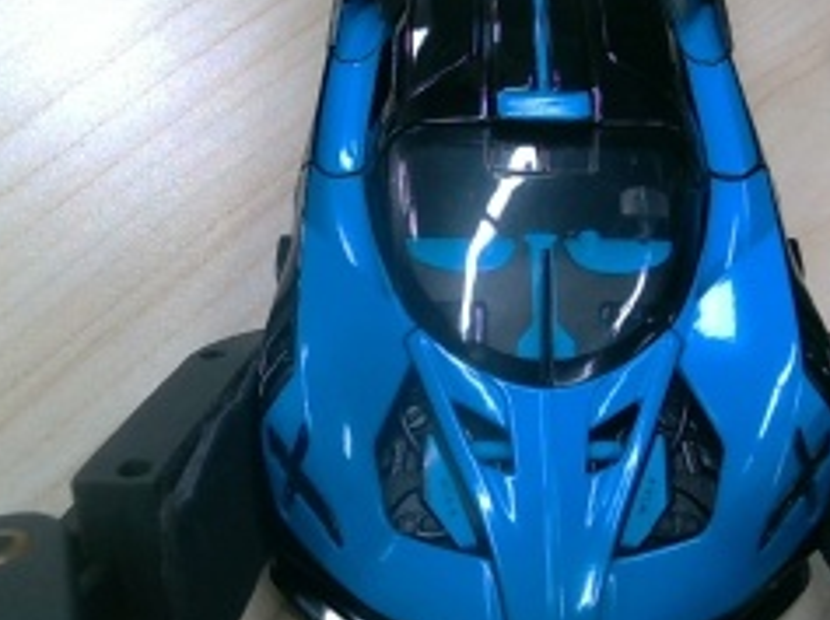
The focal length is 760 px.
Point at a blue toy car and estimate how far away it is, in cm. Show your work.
Location: (551, 390)
Opposite edges: (274, 310), (814, 310)
Size in pixels = 814 - 274 = 540 px
True size ≈ 5.9 cm
Depth = focal length × true size / size in pixels = 760 × 5.9 / 540 = 8.3 cm
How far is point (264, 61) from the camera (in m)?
0.148
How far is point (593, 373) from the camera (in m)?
0.078
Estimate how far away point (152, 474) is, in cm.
6.2
